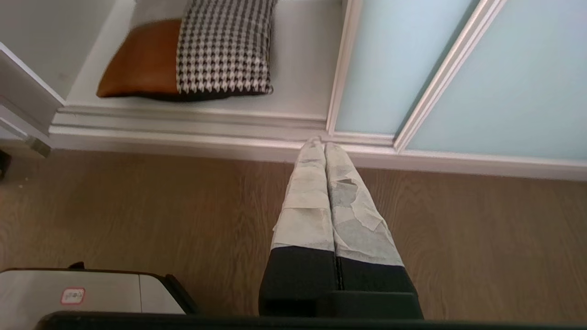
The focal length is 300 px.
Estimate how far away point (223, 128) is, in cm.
80.3
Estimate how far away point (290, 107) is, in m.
0.83
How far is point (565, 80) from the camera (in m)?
0.53
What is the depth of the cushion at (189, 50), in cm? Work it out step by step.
Real span ≈ 39.3 cm
Endpoints: (118, 50), (269, 50)
Apparent span = 269 - 118 = 151 px
Distance from the camera = focal length × real span / apparent span = 300 × 39.3 / 151 = 78.1 cm
